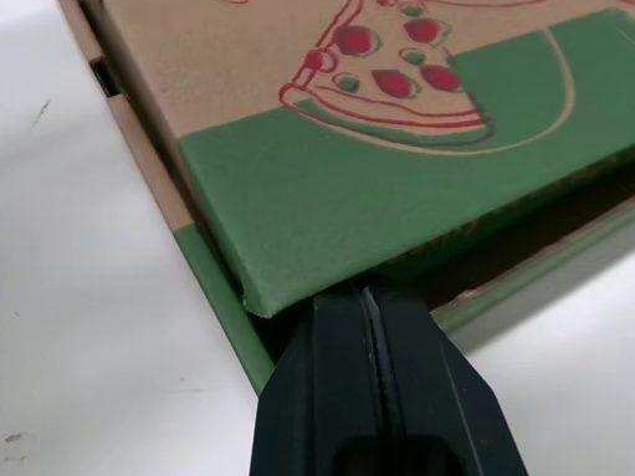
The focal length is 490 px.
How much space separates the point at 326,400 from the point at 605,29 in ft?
0.45

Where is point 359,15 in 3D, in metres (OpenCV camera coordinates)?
(0.011, -0.059, 0.128)

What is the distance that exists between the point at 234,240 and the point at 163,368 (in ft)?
0.26

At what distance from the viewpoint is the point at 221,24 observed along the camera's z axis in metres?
0.12

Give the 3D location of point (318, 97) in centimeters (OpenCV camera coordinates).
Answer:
(0.0, -3.1, 10.9)

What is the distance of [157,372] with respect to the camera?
0.483 ft

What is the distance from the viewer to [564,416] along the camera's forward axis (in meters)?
0.14

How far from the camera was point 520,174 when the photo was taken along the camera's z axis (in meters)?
0.10

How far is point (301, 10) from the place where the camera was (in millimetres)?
127

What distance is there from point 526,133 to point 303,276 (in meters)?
0.06

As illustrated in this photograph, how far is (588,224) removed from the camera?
0.13 meters

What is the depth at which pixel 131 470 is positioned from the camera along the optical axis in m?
0.13

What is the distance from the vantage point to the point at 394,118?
0.11m

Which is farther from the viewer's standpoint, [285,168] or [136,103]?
[136,103]

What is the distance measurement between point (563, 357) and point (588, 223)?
0.05m

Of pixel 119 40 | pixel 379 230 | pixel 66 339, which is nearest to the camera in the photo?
pixel 379 230

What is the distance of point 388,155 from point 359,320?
3.9 centimetres

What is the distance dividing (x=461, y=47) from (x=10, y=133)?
0.19m

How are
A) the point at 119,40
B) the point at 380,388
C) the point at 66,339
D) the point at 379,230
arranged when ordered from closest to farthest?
the point at 380,388
the point at 379,230
the point at 119,40
the point at 66,339

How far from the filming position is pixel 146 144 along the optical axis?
0.13m

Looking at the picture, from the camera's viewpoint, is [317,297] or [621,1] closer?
[317,297]

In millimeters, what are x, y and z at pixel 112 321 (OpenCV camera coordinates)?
(-67, 27, 158)

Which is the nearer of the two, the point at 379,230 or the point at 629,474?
the point at 379,230
